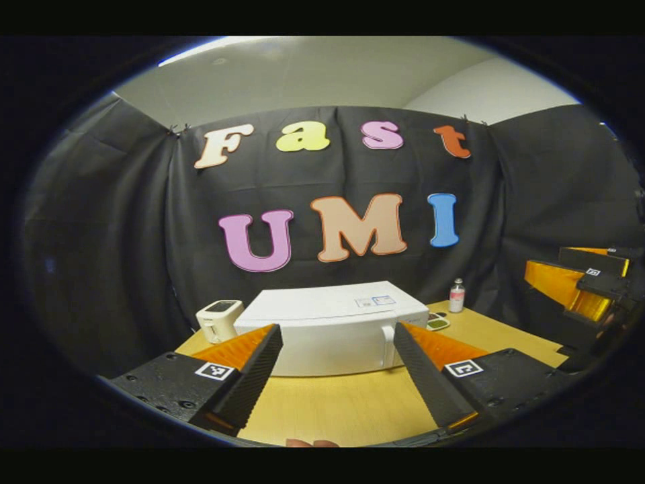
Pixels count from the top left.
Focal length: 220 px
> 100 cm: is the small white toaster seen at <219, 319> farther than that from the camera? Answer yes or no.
no
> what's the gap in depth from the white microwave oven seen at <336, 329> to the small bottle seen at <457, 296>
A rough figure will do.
30 cm
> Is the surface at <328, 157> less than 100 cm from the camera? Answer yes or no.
yes
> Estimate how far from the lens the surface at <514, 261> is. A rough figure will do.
63 cm
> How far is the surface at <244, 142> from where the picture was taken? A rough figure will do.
79 cm
